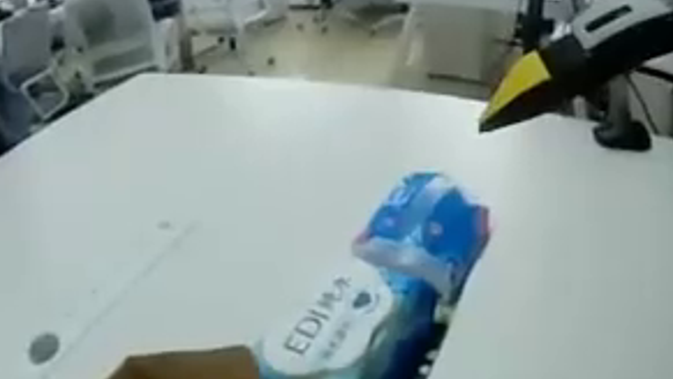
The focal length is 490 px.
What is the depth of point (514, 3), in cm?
186.9
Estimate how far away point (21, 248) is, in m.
0.501
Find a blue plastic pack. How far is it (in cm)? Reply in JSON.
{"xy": [426, 234], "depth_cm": 44.1}
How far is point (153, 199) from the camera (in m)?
0.584
